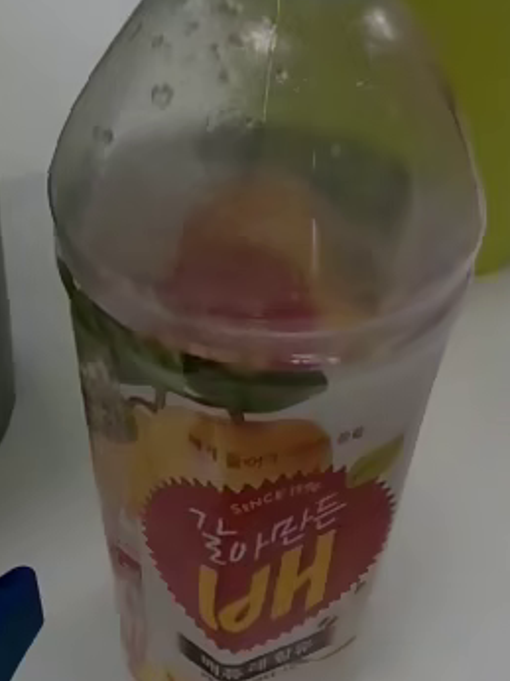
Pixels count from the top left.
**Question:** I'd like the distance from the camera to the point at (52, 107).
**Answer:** About 0.439 metres.

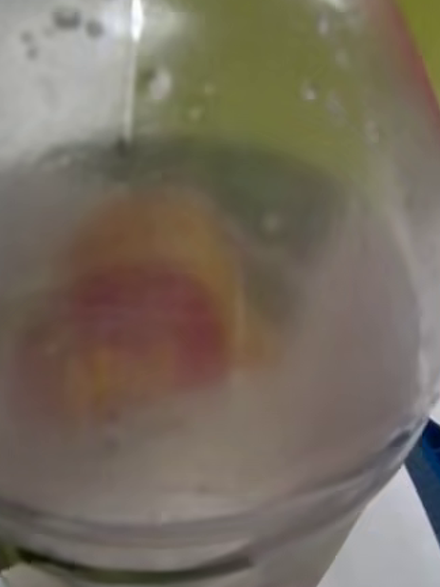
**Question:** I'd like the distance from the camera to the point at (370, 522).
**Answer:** About 0.186 metres.

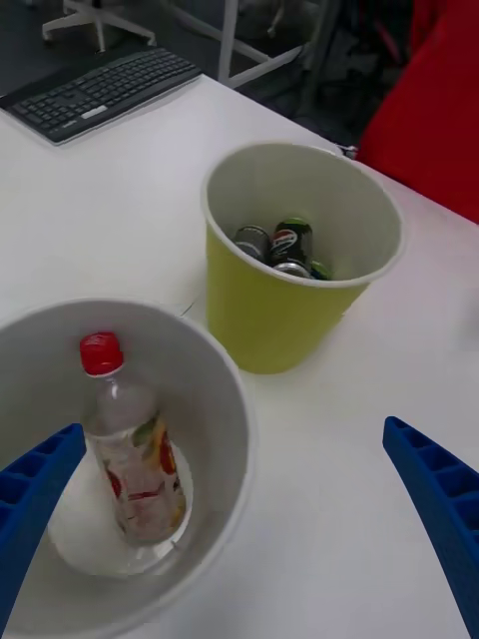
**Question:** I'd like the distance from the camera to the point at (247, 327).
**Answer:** About 0.428 metres.

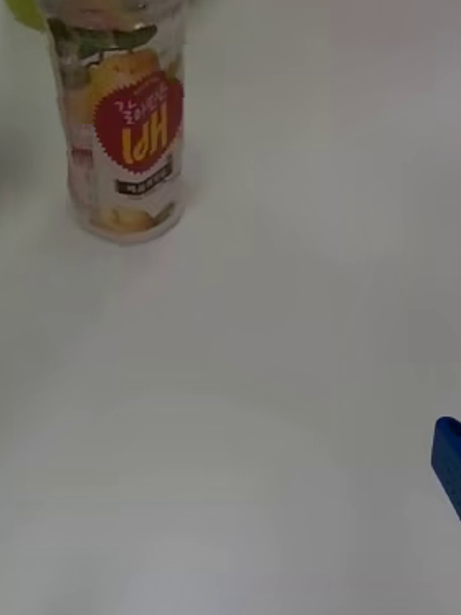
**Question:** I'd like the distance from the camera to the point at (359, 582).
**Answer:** About 0.282 metres.

